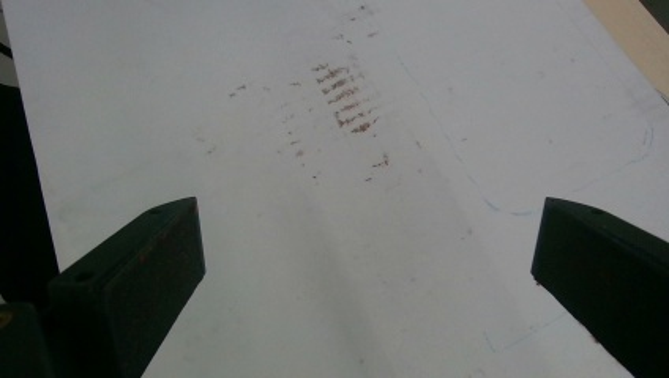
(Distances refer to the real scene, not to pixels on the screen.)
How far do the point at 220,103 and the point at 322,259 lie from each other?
15.1cm

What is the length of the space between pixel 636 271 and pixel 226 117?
0.870 feet

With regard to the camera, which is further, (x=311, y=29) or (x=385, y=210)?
(x=311, y=29)

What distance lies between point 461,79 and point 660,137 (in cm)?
17.9

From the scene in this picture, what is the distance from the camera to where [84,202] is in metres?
0.25

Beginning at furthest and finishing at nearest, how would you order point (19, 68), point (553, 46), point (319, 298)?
point (553, 46) → point (19, 68) → point (319, 298)

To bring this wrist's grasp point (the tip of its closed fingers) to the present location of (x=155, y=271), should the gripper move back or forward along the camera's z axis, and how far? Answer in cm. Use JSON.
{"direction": "back", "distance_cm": 4.2}

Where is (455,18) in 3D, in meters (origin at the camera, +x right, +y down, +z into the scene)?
(0.114, -0.161, 0.322)

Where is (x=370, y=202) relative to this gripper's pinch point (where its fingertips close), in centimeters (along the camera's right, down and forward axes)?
(1.8, 0.4, 14.8)

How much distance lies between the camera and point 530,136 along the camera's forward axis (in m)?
0.29

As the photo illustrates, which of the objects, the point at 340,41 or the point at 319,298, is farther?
the point at 340,41

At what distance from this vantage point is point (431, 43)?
1.018 feet

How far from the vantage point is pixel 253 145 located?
26.9cm

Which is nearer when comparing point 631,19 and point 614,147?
point 614,147

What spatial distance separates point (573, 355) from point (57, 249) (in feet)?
1.20

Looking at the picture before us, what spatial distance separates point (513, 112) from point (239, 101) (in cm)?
23.2

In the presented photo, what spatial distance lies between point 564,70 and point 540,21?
0.06 m

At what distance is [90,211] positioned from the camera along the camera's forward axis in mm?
246

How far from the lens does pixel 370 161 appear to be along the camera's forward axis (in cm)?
27.1

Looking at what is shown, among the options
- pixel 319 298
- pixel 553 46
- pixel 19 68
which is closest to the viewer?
pixel 319 298

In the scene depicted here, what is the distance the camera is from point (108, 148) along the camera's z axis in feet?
0.86

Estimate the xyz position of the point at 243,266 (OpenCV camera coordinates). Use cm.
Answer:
(-6.3, 5.5, 24.0)

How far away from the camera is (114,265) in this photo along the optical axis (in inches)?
2.38

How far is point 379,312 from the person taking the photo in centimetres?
23.6

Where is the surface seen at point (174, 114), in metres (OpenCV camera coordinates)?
(-0.128, -0.060, 0.274)

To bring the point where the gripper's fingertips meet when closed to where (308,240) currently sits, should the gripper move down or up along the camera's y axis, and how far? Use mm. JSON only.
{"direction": "down", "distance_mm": 31}

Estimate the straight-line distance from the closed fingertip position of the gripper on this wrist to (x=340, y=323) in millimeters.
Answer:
147
